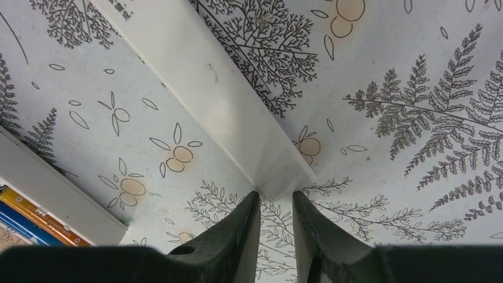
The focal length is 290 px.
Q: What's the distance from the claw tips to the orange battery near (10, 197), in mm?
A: 120
